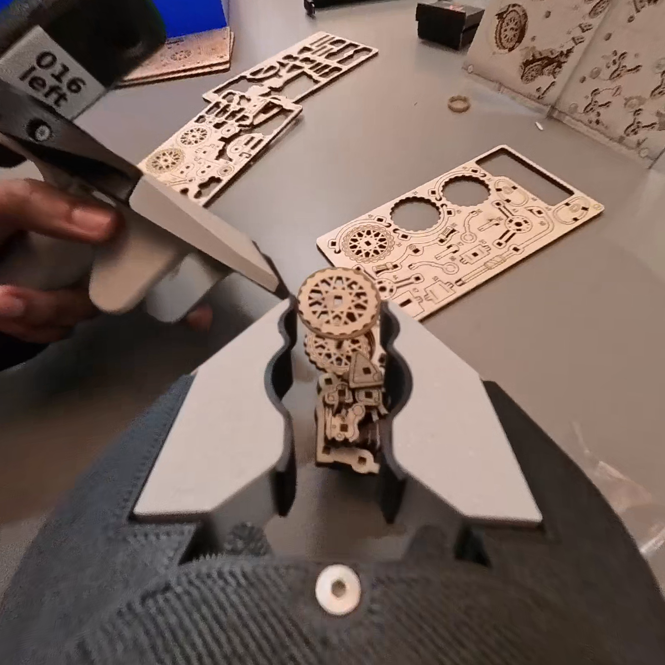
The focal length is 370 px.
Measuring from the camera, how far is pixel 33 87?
0.186 metres

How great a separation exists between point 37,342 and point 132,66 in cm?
15.5

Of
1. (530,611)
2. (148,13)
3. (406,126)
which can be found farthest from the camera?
(406,126)

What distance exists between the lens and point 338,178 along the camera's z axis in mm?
283

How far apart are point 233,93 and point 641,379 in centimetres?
40.0

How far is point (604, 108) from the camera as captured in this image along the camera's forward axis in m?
0.261

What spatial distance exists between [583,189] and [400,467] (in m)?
0.265

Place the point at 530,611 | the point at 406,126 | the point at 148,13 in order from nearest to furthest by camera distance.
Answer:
1. the point at 530,611
2. the point at 148,13
3. the point at 406,126

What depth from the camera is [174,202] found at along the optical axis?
14.6cm

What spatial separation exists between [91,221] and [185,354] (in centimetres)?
8.8

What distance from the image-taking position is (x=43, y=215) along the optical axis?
148mm

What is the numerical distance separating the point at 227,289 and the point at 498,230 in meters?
0.176

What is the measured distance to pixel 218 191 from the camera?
0.288 metres

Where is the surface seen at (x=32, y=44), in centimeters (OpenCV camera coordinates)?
(-13.6, -13.1, 17.2)

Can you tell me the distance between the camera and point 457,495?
6.5 centimetres

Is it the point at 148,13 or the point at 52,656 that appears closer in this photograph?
the point at 52,656

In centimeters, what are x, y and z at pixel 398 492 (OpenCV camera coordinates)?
(1.3, 3.2, 7.3)

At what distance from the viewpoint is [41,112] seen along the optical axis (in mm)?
138

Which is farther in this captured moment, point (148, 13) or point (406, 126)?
point (406, 126)

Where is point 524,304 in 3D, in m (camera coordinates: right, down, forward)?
(0.108, -0.016, 0.205)

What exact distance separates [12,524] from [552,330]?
283 mm

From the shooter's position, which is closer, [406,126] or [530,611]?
[530,611]

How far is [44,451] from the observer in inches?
7.65
